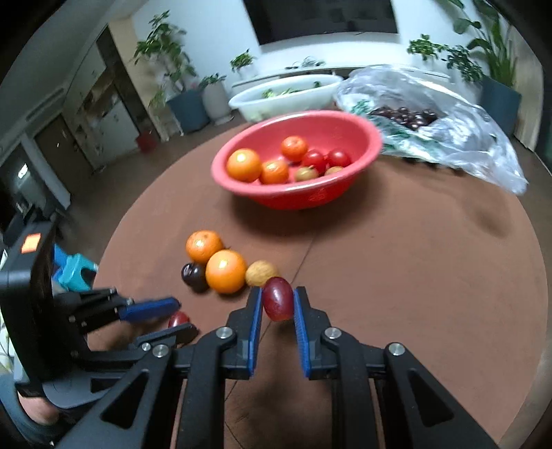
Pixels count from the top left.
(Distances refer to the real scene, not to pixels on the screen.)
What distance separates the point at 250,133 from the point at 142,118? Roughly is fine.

approx. 11 feet

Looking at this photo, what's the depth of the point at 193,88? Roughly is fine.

approx. 6 feet

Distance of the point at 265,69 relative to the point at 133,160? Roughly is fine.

approx. 7 feet

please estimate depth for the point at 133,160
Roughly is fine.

approx. 8 feet

